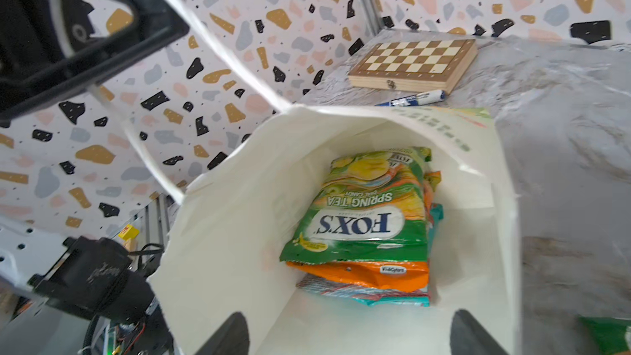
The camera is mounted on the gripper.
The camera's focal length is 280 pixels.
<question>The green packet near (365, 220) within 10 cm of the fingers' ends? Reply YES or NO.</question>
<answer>NO</answer>
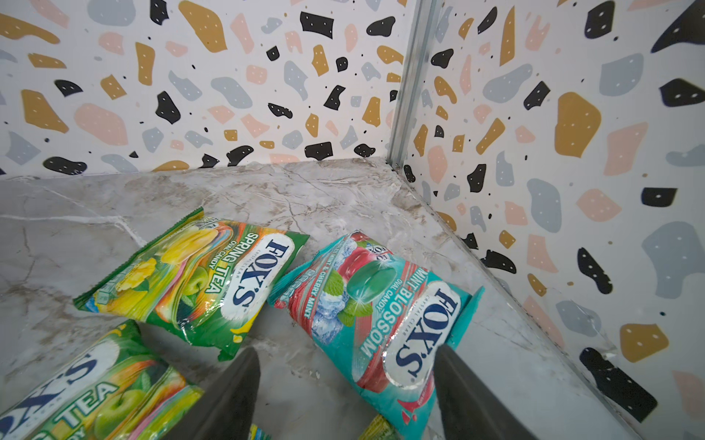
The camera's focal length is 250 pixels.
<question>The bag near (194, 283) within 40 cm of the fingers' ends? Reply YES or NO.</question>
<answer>YES</answer>
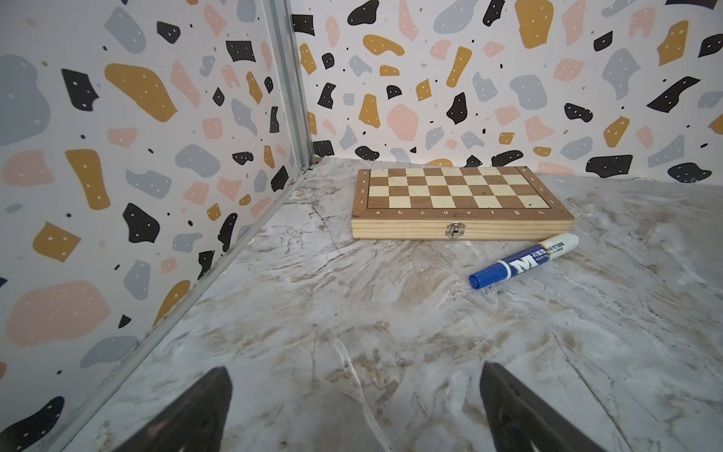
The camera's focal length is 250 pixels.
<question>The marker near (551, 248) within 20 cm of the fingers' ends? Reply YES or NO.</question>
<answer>NO</answer>
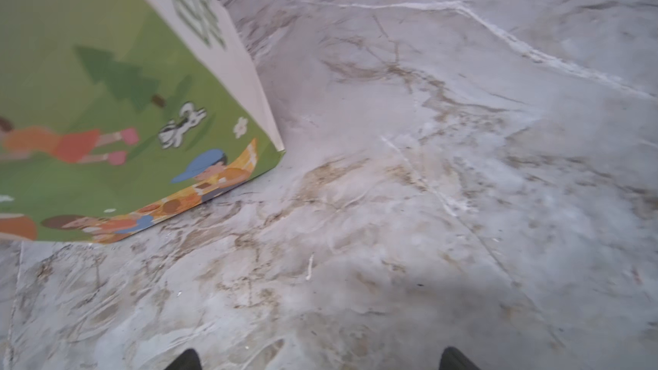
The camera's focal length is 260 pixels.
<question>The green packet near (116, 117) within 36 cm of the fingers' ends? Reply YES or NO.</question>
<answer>YES</answer>
